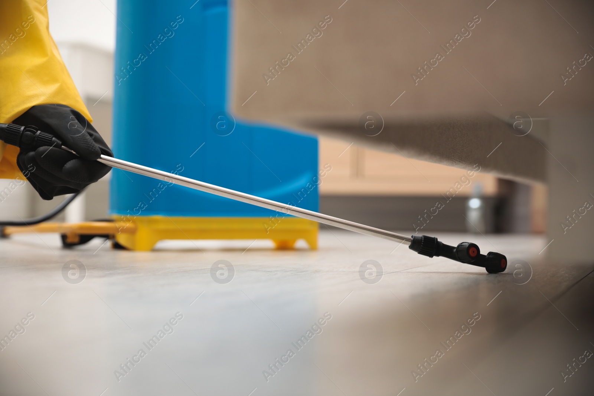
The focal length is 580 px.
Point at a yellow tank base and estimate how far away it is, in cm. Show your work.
Position in the image: (218, 229)
Edges: (116, 233), (316, 229)
Apparent span = √((316 − 116)² + (233 − 229)²) = 200 px
Real span ≈ 33.0 cm
Distance = focal length × real span / apparent span = 580 × 33.0 / 200 = 95.7 cm
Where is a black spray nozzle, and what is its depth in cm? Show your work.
Position in the image: (459, 253)
Edges: (411, 242), (506, 265)
Apparent span = √((506 − 411)² + (265 − 242)²) = 98 px
Real span ≈ 11.8 cm
Distance = focal length × real span / apparent span = 580 × 11.8 / 98 = 69.8 cm
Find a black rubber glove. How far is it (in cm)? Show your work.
Position in the image: (58, 160)
Edges: (48, 104), (74, 191)
Apparent span = √((74 − 48)² + (191 − 104)²) = 91 px
Real span ≈ 10.9 cm
Distance = focal length × real span / apparent span = 580 × 10.9 / 91 = 69.5 cm
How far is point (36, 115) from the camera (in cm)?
71.7
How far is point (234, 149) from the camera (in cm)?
96.3
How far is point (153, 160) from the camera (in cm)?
93.5
